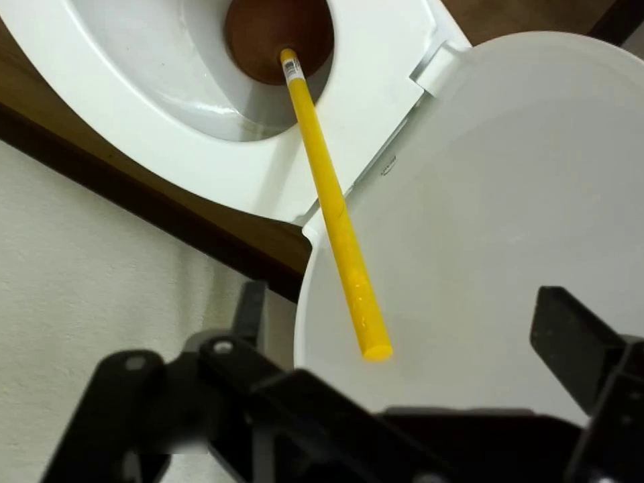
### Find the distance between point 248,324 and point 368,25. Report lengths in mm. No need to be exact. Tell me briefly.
Estimated: 427 millimeters.

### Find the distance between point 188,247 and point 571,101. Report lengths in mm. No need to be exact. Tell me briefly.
Estimated: 798 millimeters.

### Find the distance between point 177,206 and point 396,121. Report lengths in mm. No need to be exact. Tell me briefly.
Estimated: 680 millimeters.

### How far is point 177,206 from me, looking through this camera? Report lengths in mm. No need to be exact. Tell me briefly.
Around 1066 millimeters.

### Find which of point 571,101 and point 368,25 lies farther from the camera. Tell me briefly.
Point 368,25 is the farther one.

